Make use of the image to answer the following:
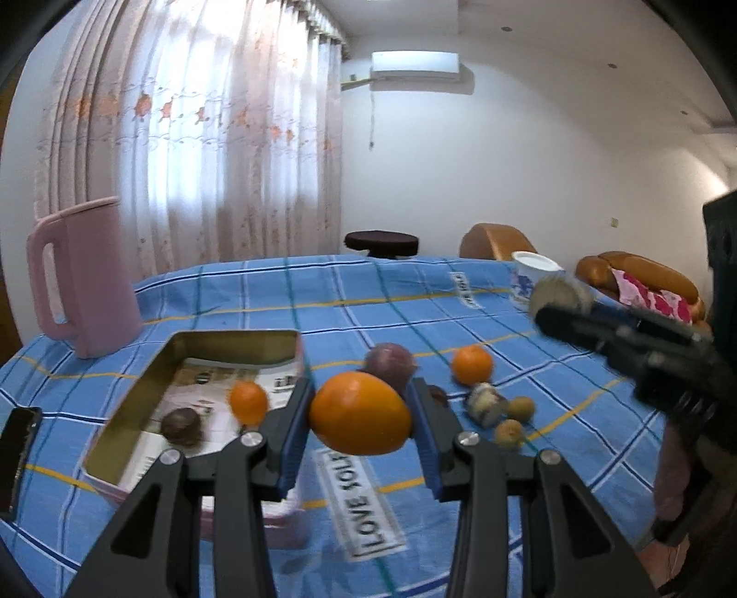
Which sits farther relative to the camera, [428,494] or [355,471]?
[355,471]

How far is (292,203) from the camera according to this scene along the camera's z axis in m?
1.848

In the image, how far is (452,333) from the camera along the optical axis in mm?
381

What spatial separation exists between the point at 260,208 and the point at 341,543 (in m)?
1.635

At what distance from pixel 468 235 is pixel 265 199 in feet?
4.600

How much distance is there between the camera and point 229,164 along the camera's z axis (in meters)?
1.182

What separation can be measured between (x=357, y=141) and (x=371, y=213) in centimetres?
73.4

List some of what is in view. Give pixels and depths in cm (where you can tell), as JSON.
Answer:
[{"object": "dark round fruit", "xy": [180, 425], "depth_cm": 17.0}, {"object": "stool", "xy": [382, 242], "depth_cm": 210.3}, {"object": "pink tin box", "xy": [202, 349], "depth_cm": 27.7}, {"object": "purple fruit", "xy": [390, 363], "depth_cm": 24.7}, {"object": "dark phone", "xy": [16, 455]}, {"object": "pink jug", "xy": [78, 280]}]

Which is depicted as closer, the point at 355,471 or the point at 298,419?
the point at 298,419

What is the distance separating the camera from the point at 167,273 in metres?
0.425

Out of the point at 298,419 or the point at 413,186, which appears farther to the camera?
the point at 413,186

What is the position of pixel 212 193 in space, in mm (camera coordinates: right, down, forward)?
(-717, -587, 1134)

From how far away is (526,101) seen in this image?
5.619 ft

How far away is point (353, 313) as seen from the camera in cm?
42.5

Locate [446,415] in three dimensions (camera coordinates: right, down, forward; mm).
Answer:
(30, 35, 90)

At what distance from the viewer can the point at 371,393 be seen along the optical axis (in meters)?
0.099

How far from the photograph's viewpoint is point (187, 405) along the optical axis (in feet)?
0.736

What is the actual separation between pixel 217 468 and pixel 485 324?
424 millimetres
